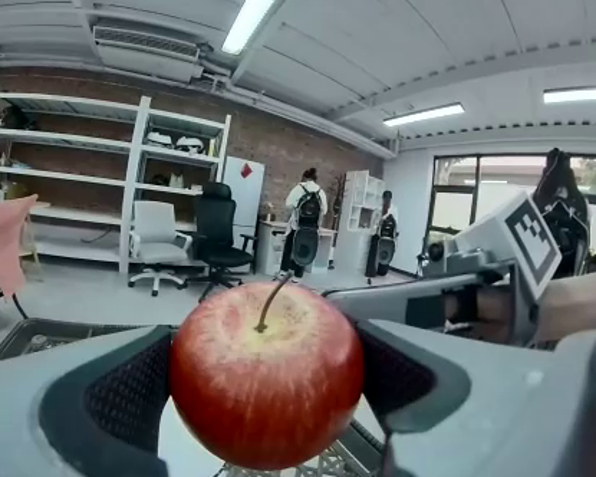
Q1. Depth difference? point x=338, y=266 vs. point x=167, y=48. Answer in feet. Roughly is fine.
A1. about 9 ft

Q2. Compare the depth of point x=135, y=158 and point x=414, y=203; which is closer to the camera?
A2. point x=135, y=158

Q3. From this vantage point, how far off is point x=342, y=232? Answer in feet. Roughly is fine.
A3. about 15 ft

